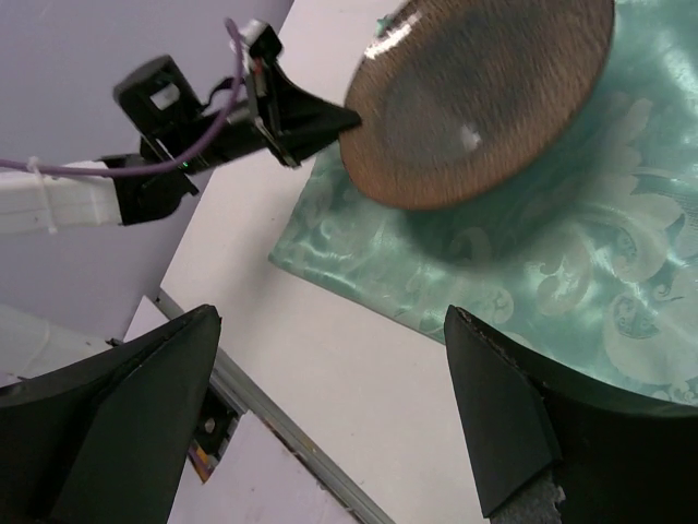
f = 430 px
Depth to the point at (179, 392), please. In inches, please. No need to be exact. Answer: Around 5in.
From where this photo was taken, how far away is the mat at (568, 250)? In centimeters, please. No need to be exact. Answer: Close to 36cm.
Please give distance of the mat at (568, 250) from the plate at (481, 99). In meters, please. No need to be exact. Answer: About 0.15m, straight-line.
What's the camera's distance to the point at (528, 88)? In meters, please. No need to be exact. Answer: About 0.32m from the camera.
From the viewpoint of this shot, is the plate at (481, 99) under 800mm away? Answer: Yes.
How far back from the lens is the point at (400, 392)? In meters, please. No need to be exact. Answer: Depth: 0.42m.
